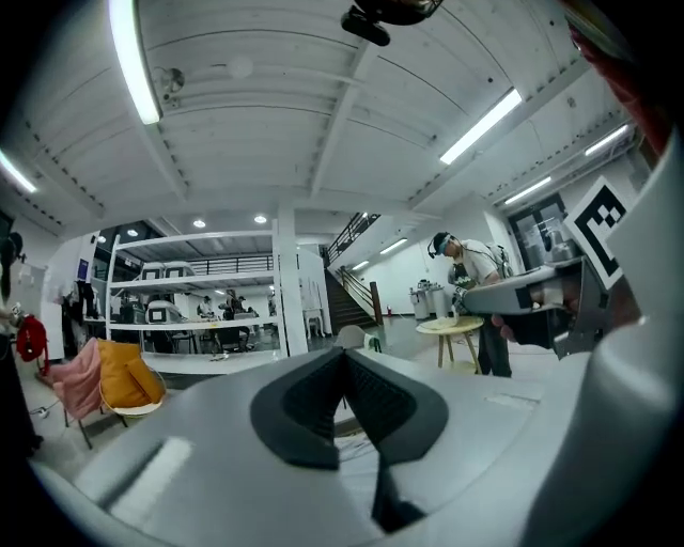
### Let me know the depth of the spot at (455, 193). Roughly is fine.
About 2.8 metres

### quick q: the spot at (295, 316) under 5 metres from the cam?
Yep

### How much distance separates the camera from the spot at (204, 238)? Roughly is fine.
About 1.4 metres

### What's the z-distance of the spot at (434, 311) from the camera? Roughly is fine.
About 3.9 metres

